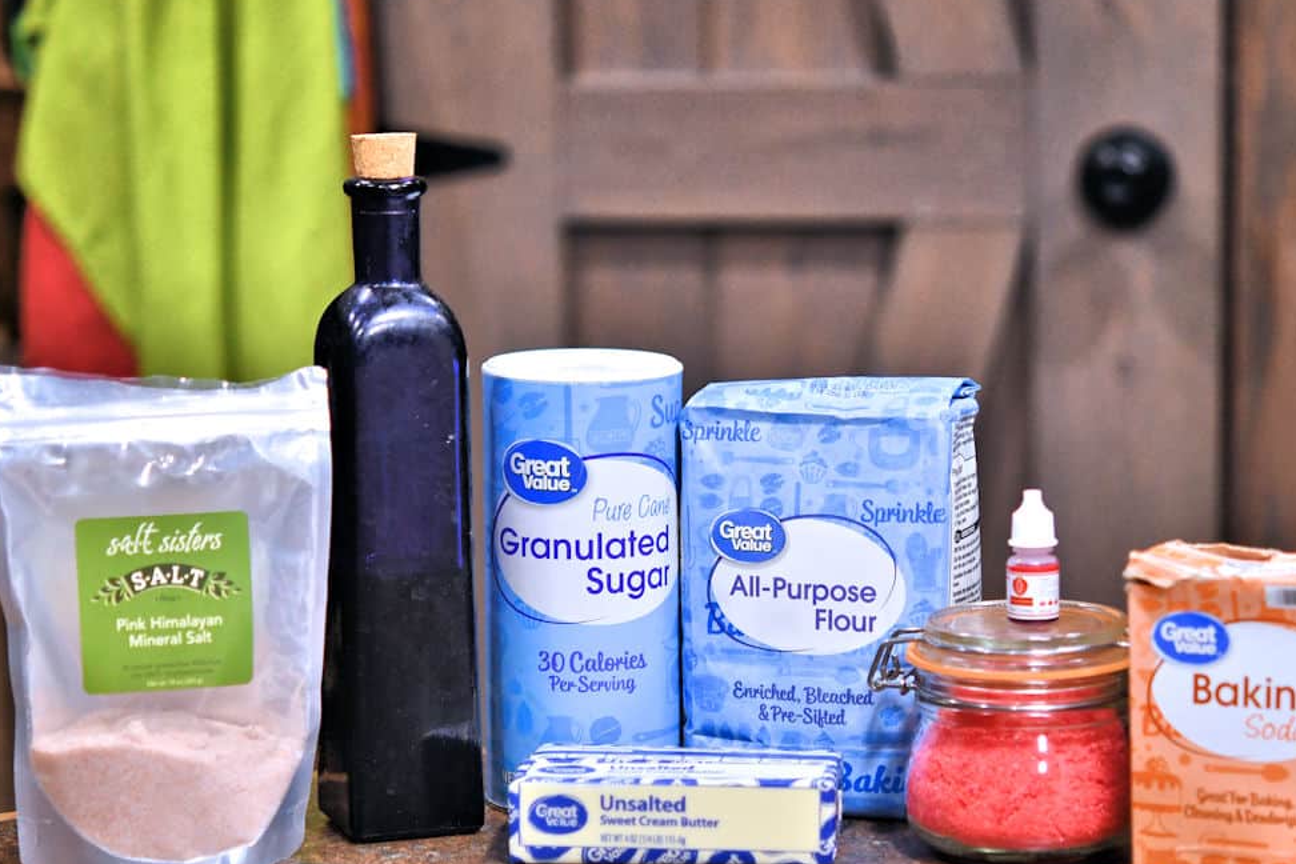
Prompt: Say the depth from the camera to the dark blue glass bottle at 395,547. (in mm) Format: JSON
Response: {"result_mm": 1105}

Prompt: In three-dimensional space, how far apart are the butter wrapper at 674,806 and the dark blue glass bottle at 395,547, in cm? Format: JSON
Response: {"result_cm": 14}

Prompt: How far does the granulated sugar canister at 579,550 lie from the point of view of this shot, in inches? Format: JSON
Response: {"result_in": 45}

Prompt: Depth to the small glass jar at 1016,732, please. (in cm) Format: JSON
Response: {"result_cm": 107}

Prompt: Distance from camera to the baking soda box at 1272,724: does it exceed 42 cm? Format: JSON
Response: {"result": true}

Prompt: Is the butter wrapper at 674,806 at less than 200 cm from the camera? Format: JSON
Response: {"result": true}

